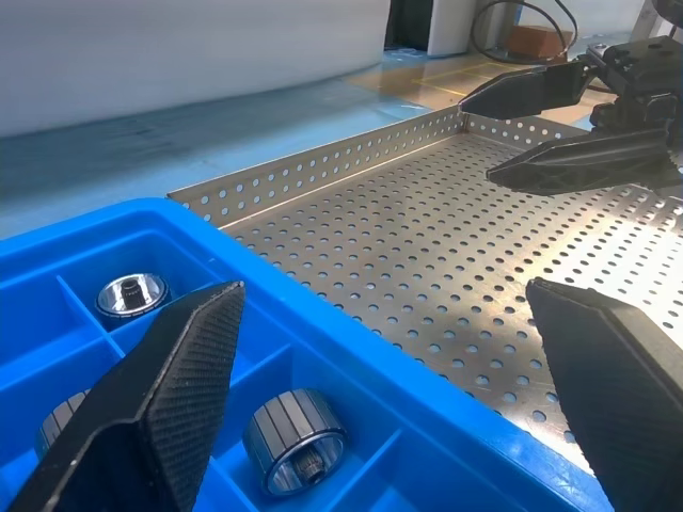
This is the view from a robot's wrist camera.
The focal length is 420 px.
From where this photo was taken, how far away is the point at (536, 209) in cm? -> 36.0 centimeters
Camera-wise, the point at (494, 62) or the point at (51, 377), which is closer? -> the point at (51, 377)
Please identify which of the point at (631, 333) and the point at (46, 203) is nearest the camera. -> the point at (631, 333)
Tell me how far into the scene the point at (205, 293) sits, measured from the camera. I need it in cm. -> 9.1 centimeters
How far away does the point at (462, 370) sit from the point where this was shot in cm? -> 21.3 centimeters
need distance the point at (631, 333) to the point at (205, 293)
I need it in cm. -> 8.2 centimeters
